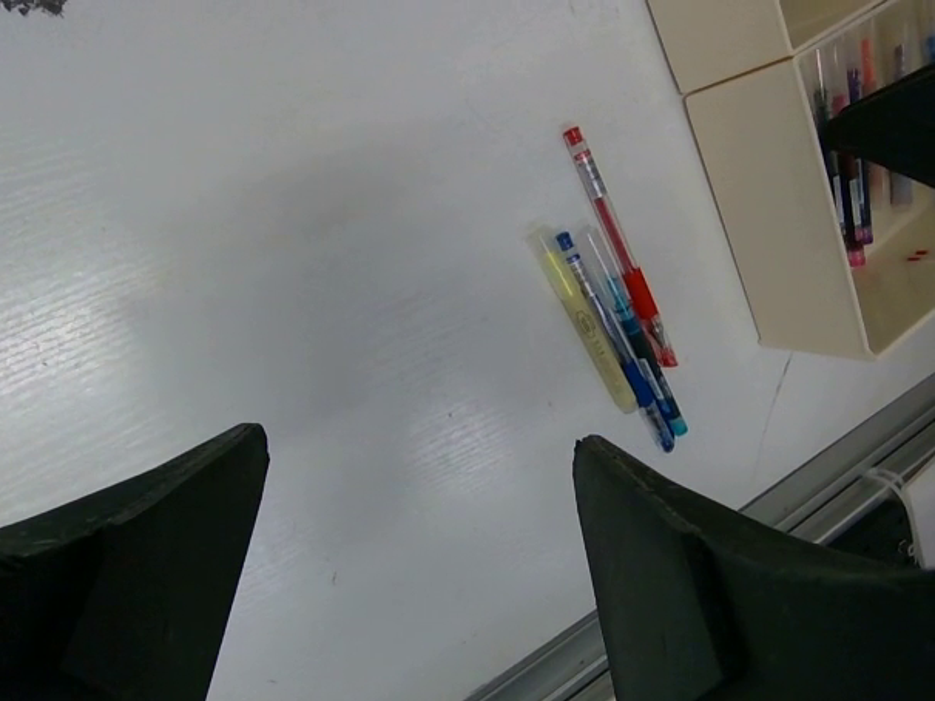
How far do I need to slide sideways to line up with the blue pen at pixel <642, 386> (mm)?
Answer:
121 mm right.
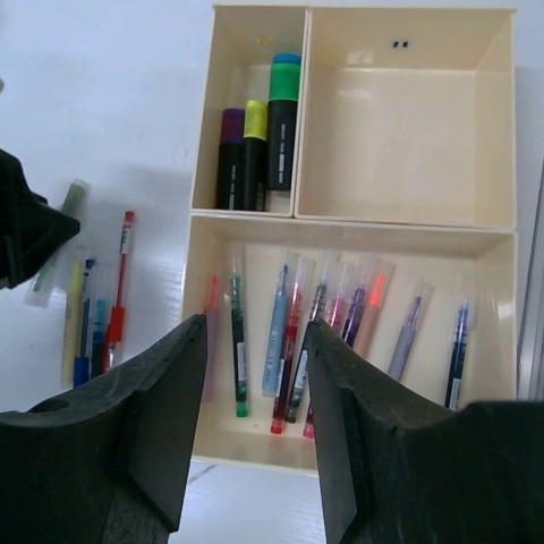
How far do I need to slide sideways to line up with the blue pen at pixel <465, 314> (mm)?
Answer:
156 mm right.
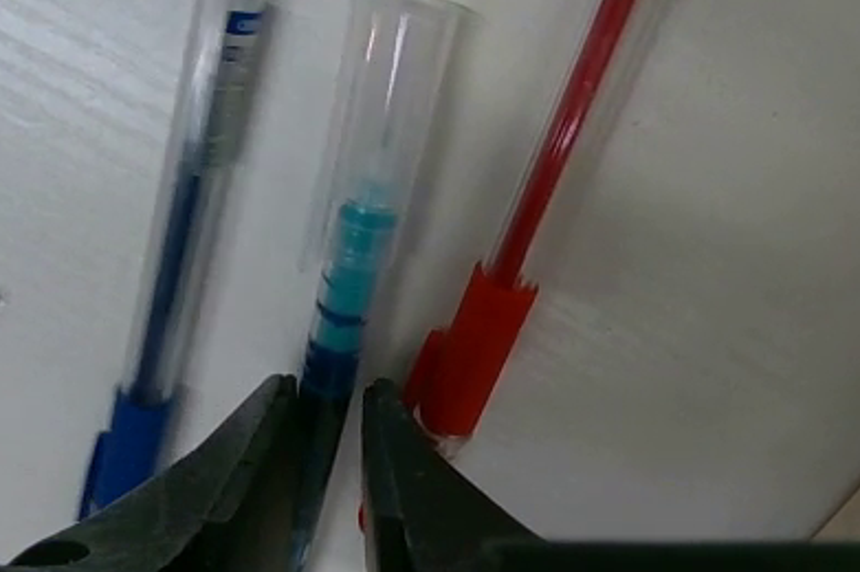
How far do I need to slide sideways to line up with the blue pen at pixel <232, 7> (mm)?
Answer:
12 mm left.
